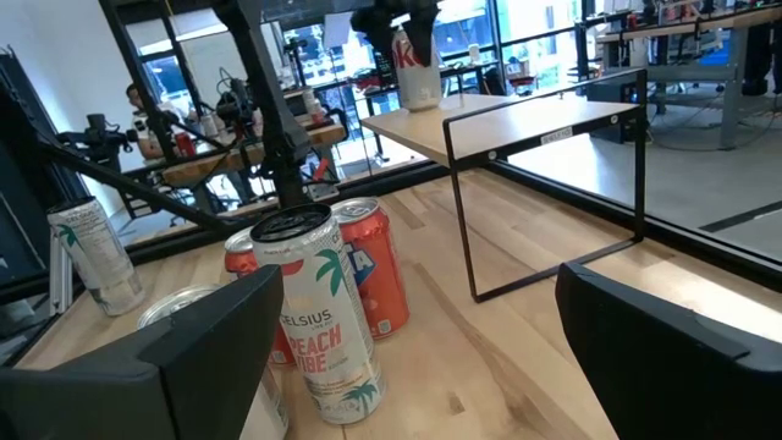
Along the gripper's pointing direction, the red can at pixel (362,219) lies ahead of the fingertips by 213 millimetres.
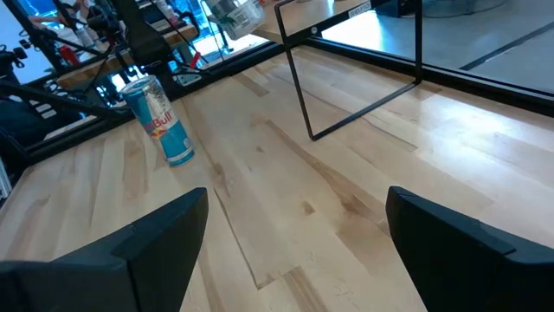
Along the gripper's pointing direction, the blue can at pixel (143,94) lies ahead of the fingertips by 302 millimetres.
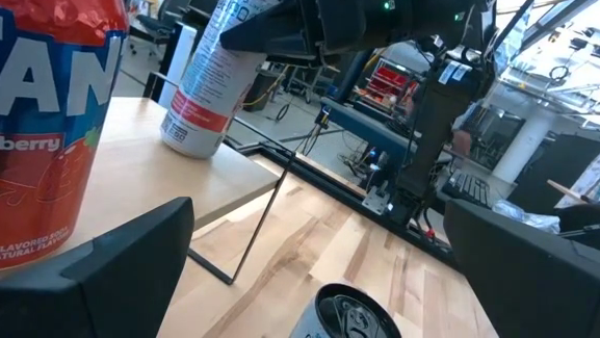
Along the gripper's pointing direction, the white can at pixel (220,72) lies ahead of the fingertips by 182 millimetres.
